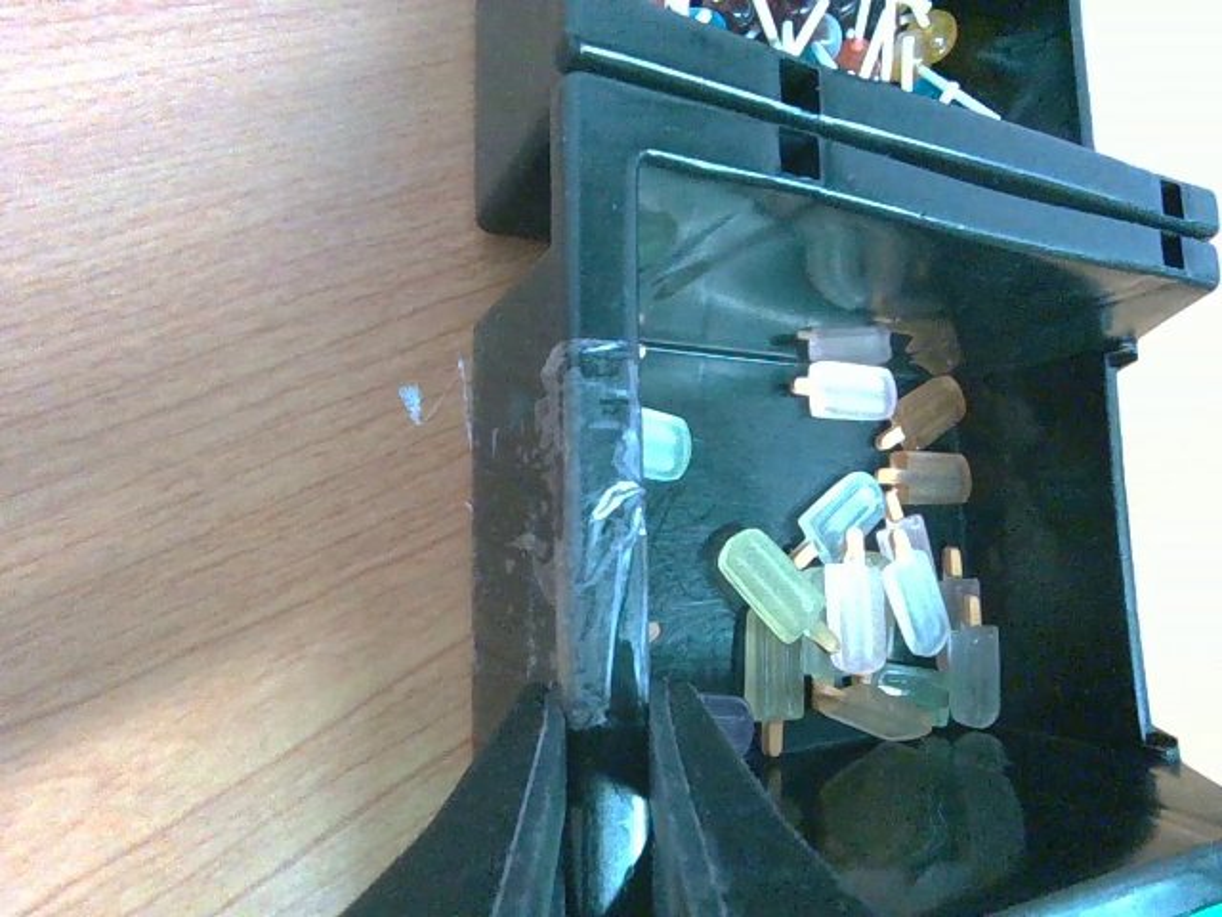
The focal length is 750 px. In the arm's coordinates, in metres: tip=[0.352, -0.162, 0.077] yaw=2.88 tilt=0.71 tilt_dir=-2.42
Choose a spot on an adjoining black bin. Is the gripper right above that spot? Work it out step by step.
Adjoining black bin: pixel (1020, 56)
Where the gripper would land: (609, 731)
Error right in the picture ≈ 0.147 m
Error up in the picture ≈ 0.166 m
Picture right, in the arm's axes = (cos(yaw), sin(yaw)) = (cos(2.88), sin(2.88)) = (-0.966, 0.259)
Picture up, in the arm's axes = (-sin(yaw), cos(yaw)) = (-0.259, -0.966)
Move = error right × picture right + error up × picture up = 0.147 × (-0.966, 0.259) + 0.166 × (-0.259, -0.966) = (-0.185, -0.122) m
Goal = tip + move = (0.352, -0.162) + (-0.185, -0.122) = (0.167, -0.284) m
Distance to move = √((-0.185)² + (-0.122)²) = 0.222 m
Lined up (within 0.02 m)? 0.222 ≥ 0.02, so no
